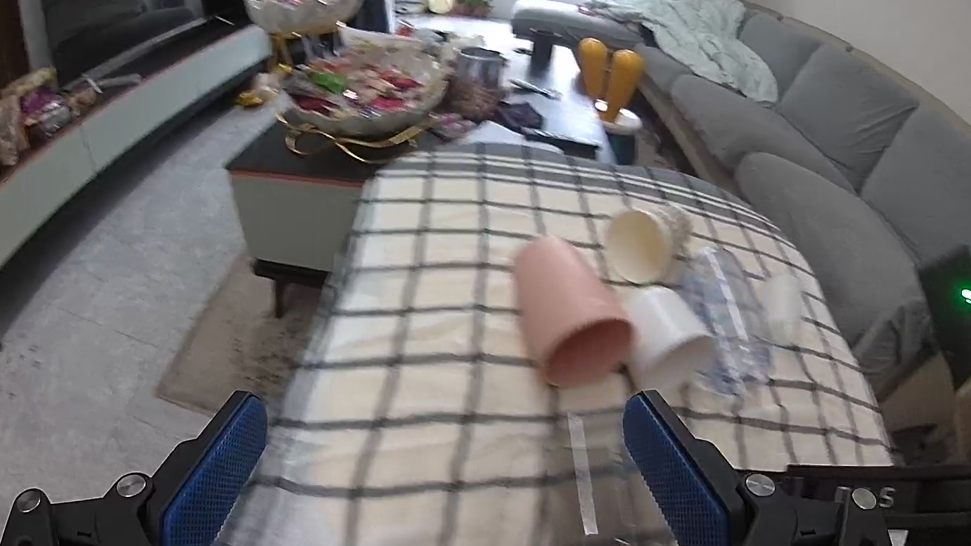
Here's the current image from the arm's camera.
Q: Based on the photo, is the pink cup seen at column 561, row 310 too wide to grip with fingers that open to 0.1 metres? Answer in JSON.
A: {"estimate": false}
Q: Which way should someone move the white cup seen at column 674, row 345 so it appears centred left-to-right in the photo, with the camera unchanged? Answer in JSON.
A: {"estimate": "left"}
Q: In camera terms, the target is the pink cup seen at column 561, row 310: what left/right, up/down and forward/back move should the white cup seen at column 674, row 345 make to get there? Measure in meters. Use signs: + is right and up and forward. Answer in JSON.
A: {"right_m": -0.080, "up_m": 0.025, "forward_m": 0.016}
